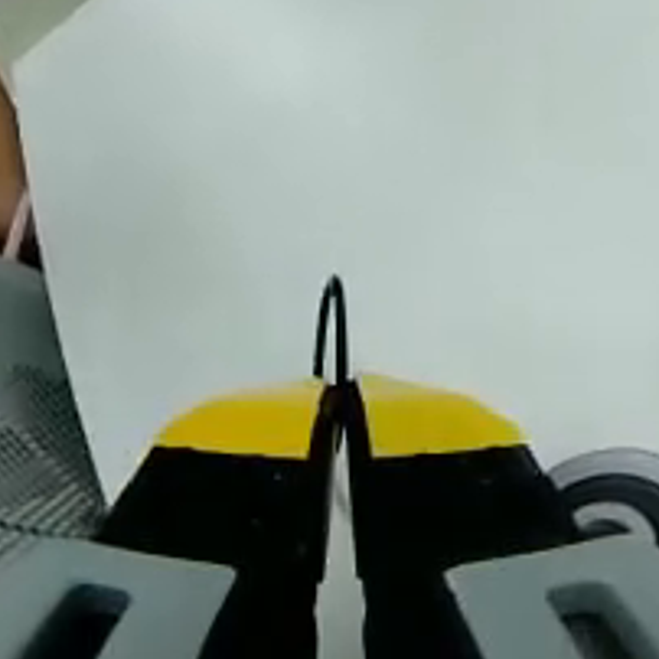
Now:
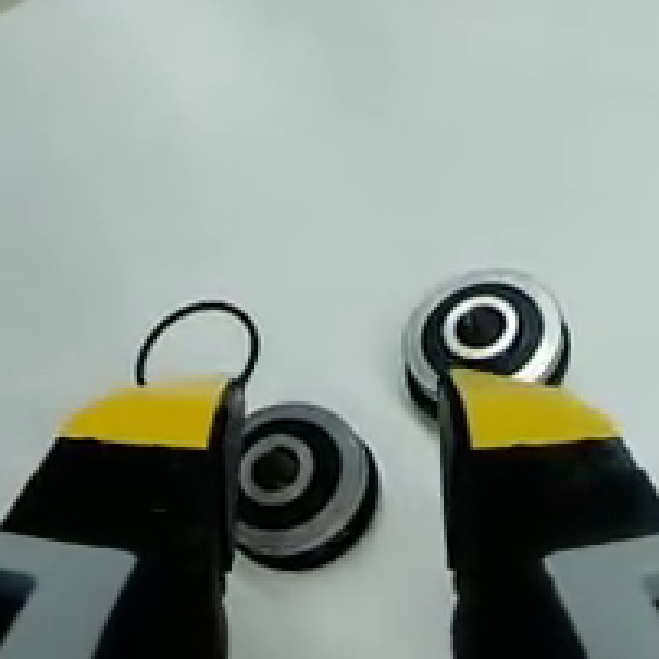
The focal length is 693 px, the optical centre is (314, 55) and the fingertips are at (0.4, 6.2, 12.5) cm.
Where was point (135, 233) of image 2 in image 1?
[235, 231]
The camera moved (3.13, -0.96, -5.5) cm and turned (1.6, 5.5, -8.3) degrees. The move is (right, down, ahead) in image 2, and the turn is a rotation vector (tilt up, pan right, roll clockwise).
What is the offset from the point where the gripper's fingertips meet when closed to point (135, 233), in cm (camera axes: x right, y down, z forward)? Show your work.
Same point in image 1: (235, 231)
Lens distortion: too large to triangulate
Estimated depth ≈ 26.7 cm
Right of the camera ≈ -7.2 cm
Down from the camera ≈ 7.2 cm
Offset = (right, down, depth) - fingertips = (-7.2, 7.2, 26.7) - (0.4, 6.2, 12.5) = (-7.6, 1.0, 14.2) cm
Would closing now pinch that exact spot? no
